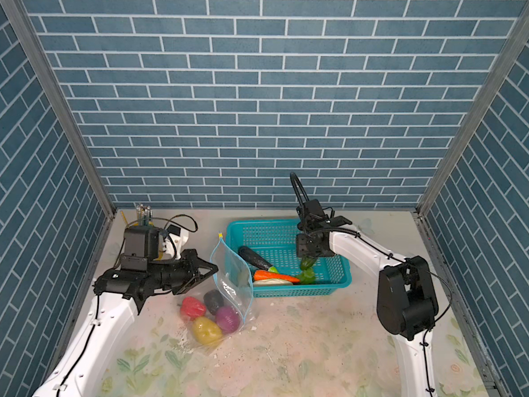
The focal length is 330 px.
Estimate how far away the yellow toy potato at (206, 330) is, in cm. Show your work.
Opposite edges: (194, 318), (217, 341)
Actual size ≈ 8.7 cm
Size in the image = sqrt((217 - 194)^2 + (341 - 318)^2) = 33 px
Distance from the camera = focal length * actual size / size in the image = 330 * 8.7 / 33 = 87.0 cm
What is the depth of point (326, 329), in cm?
93.7
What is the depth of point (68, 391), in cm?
41.3
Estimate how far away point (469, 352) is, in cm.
89.9
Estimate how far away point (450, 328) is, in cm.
94.7
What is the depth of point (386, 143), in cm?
105.7
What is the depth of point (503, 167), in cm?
87.5
